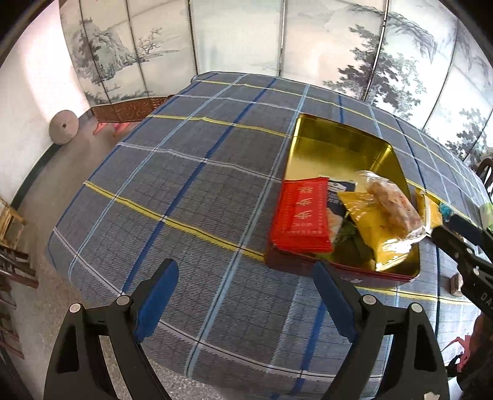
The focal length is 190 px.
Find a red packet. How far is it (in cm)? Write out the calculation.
Pixel: (300, 215)
Opposite edges: (273, 218), (328, 215)
Size in the image = √((328 - 273)² + (218 - 215)²) = 55 px
Physical size ≈ 5.4 cm
Depth = focal length · physical size / size in the image = 190 · 5.4 / 55 = 18.7 cm
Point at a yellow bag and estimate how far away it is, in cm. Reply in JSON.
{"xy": [370, 222], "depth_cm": 15.4}
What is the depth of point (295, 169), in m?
0.26
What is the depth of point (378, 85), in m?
0.64
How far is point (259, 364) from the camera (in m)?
0.13
